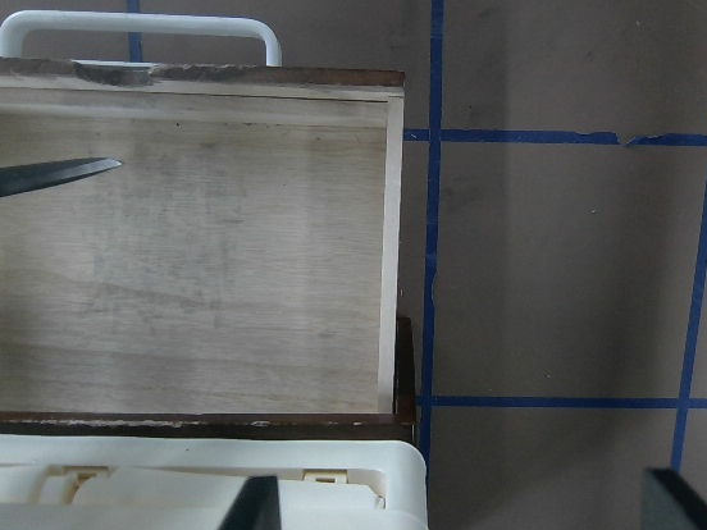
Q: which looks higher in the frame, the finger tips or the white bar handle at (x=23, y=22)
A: the white bar handle at (x=23, y=22)
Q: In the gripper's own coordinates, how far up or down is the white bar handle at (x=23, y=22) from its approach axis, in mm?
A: up 184
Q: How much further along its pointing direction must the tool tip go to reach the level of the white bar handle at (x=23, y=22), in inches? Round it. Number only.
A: 8
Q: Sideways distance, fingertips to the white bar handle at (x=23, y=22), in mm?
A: left 242
